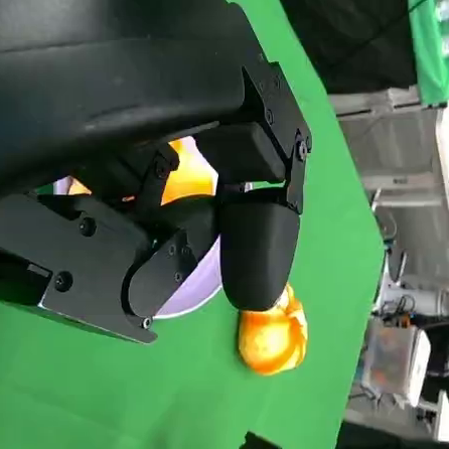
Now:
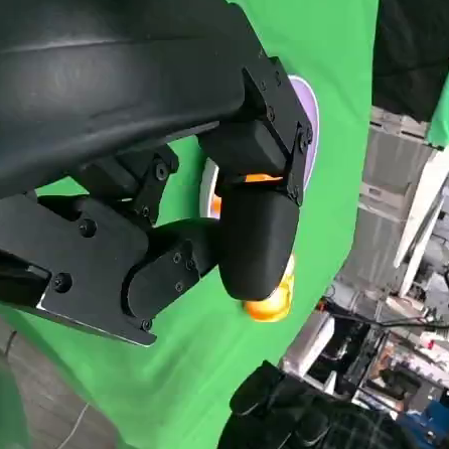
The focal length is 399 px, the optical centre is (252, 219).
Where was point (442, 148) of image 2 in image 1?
[445, 104]
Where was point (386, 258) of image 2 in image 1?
[448, 245]
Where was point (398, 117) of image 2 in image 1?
[382, 94]
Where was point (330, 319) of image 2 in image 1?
[420, 333]
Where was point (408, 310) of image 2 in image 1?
out of view
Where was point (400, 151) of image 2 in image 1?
[404, 128]
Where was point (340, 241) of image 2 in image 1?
[361, 242]
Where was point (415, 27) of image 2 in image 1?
out of view
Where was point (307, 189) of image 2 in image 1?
hidden
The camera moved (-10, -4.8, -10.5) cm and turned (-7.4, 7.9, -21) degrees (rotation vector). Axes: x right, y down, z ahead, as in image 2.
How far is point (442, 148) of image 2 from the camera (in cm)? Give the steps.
Match in image 1: (445, 104)
Lens distortion: small
With the camera's turn undone = (445, 104) rotated by (7.4, -7.9, 21) degrees = (423, 122)
Disparity in y = 122 - 148 = -26 px
Pixels from centre = 122 - 219 = -97 px
Depth = (focal length · move down - pixels from centre · move ahead) / disparity = (399 · (-4.8) - (-97) · (-10.5)) / (-26) = (-1915.2 - 1018.5) / (-26) = -2933.7 / (-26) = 112.8 cm
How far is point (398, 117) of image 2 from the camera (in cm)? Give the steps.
Match in image 1: (382, 94)
Lens distortion: small
With the camera's turn undone = (382, 94) rotated by (7.4, -7.9, 21) degrees = (373, 89)
Disparity in y = 89 - 117 = -28 px
Pixels from centre = 89 - 219 = -130 px
Depth = (focal length · move down - pixels from centre · move ahead) / disparity = (399 · (-4.8) - (-130) · (-10.5)) / (-28) = (-1915.2 - 1365) / (-28) = -3280.2 / (-28) = 117.1 cm
